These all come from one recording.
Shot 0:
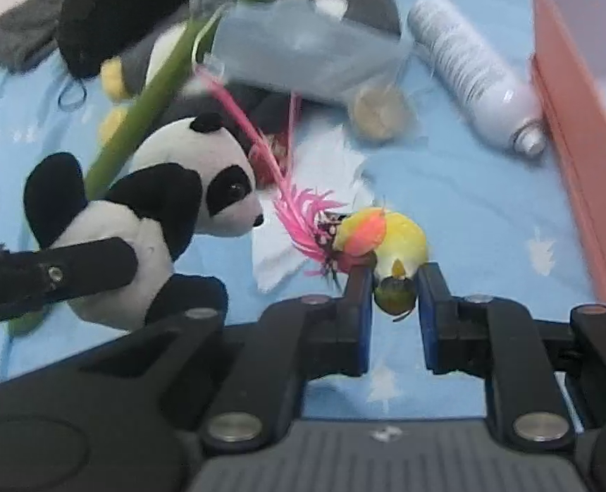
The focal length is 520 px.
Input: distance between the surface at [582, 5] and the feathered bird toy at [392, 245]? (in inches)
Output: 14.8 in.
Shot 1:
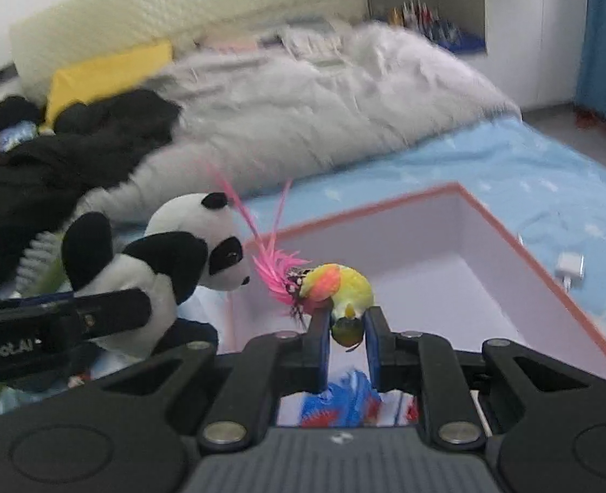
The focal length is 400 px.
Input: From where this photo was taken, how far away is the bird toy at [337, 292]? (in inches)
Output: 6.0 in.
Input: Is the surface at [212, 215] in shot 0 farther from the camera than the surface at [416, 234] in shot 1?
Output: Nope.
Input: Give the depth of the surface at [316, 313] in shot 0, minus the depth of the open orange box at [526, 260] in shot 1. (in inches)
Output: -10.5 in.
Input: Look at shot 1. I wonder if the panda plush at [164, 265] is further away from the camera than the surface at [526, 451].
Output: Yep.
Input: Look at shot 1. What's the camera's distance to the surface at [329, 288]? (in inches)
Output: 6.0 in.
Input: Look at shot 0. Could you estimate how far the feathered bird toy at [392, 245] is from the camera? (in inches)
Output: 5.9 in.
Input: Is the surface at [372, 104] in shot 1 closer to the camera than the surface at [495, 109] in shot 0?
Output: Nope.
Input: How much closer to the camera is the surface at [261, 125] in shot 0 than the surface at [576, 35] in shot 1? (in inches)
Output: 43.7 in.
